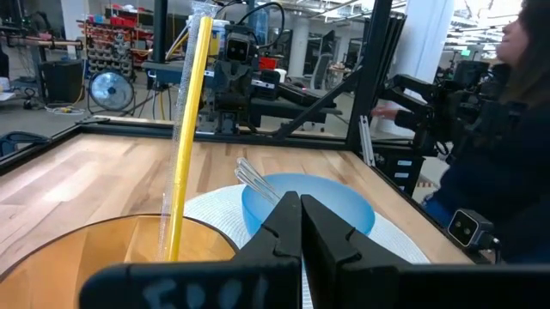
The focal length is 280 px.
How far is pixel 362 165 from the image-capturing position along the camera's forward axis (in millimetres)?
715

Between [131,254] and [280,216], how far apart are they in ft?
0.331

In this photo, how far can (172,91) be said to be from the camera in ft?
4.494

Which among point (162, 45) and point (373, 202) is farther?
point (162, 45)

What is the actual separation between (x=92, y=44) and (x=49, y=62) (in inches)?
30.20

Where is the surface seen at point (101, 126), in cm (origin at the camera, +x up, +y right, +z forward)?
(8.2, -45.8, 72.2)

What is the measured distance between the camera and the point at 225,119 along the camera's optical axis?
76.0 cm

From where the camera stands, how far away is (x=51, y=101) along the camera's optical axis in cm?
391.7

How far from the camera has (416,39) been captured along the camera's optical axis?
351.0cm

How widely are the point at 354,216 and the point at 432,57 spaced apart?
388.2 centimetres

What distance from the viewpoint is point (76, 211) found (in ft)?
1.312

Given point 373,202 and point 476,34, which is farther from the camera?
point 476,34

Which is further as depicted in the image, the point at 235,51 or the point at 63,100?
the point at 63,100

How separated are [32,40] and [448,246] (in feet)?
17.077

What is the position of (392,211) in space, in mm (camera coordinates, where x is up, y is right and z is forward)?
(-98, 209, 505)

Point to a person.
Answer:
(507, 146)

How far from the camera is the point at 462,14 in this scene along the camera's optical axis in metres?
3.884

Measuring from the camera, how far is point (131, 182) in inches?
19.59

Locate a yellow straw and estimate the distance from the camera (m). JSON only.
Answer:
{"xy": [187, 129], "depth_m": 0.144}
